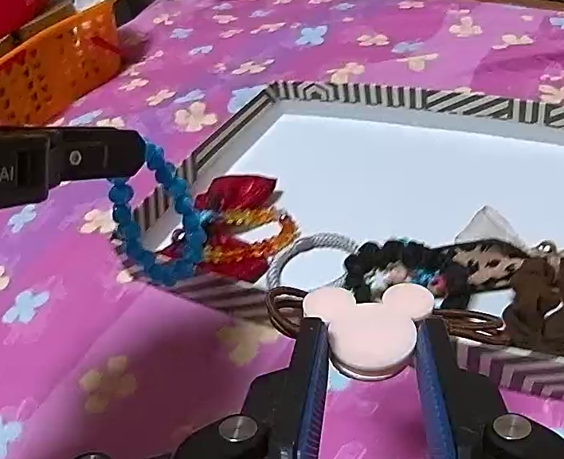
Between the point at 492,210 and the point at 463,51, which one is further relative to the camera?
the point at 463,51

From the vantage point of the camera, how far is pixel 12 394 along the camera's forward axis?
0.917ft

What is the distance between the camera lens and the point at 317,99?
43.1cm

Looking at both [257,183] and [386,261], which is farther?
[257,183]

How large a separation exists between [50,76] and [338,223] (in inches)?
19.80

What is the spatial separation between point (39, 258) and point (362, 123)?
304 mm

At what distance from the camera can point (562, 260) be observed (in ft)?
0.764

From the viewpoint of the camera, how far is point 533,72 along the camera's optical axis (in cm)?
43.4

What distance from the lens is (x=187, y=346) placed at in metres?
0.282

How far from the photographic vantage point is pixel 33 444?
0.247 metres

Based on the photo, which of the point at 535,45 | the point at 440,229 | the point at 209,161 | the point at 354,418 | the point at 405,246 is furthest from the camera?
the point at 535,45

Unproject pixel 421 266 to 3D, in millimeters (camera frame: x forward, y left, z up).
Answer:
(255, -74, -20)

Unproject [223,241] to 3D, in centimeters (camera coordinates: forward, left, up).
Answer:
(32.5, 3.9, -0.8)

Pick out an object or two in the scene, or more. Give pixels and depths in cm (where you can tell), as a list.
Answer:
- blue beaded bracelet (159, 218)
- pale pink mouse-head charm (370, 318): 13.0 cm
- orange beaded band (263, 238)

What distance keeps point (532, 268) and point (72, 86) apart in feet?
2.106

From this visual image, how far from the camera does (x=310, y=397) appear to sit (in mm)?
90

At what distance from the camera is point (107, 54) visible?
0.662m
